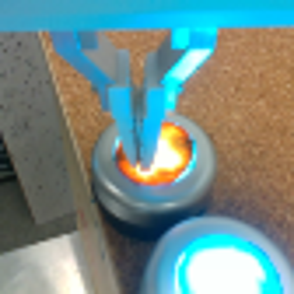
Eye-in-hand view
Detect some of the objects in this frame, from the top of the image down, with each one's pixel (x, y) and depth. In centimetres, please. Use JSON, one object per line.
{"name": "round silver push light", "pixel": [141, 204], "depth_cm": 17.4}
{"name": "round silver push light", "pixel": [197, 253], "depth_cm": 15.0}

